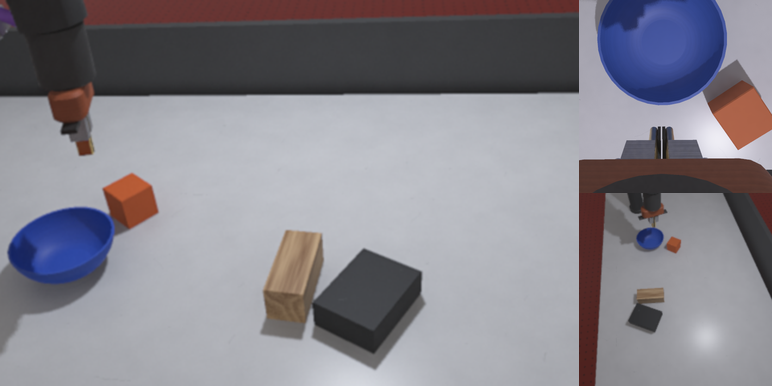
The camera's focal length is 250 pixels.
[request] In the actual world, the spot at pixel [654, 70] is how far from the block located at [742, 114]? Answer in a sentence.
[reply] The 3D distance between the spot at pixel [654, 70] and the block located at [742, 114] comes to 11.3 centimeters.
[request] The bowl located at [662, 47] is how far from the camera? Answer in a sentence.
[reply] Seen from the camera, the bowl located at [662, 47] lies at a depth of 29.6 centimeters.
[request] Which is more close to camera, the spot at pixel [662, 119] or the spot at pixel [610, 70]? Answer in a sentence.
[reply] In the comparison between the spot at pixel [662, 119] and the spot at pixel [610, 70], the closer to the camera is the spot at pixel [610, 70].
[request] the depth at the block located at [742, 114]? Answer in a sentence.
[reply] From the viewpoint of this photo, the block located at [742, 114] is 26.3 centimeters away.
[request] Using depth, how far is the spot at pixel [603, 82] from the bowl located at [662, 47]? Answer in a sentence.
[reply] The vector from the spot at pixel [603, 82] to the bowl located at [662, 47] has a length of 8.5 centimeters.
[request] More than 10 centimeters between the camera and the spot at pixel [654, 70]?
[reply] yes
